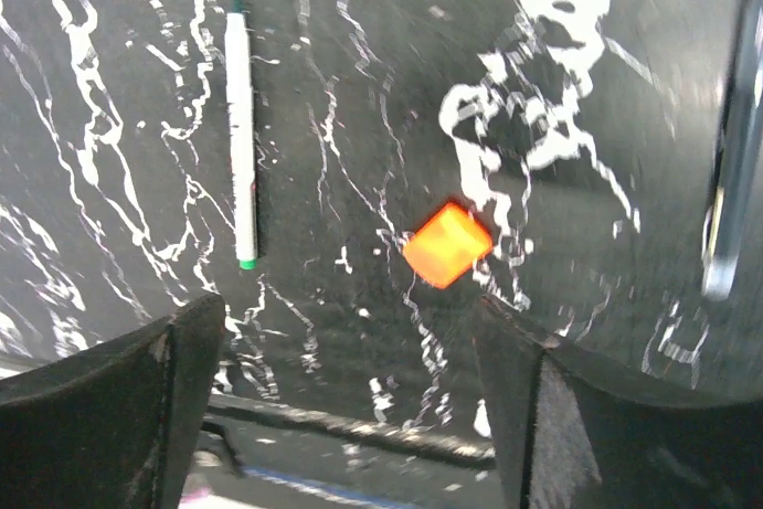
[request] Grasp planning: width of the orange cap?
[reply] Just about 3.8 centimeters.
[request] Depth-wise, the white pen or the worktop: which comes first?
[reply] The white pen is closer to the camera.
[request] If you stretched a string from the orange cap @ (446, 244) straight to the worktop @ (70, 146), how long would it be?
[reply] 22.0 centimeters or so.
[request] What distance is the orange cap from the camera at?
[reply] Estimated at 20.8 centimeters.
